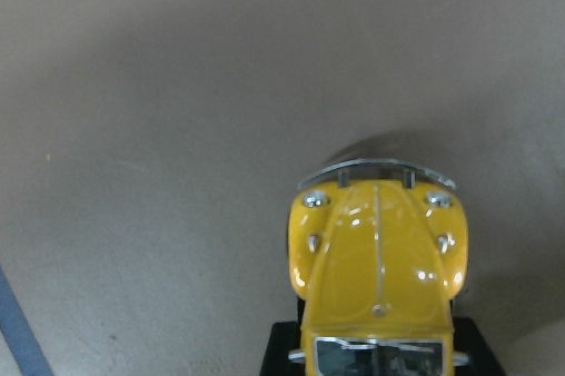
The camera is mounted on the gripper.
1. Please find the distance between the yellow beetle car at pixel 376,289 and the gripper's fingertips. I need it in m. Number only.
0.048
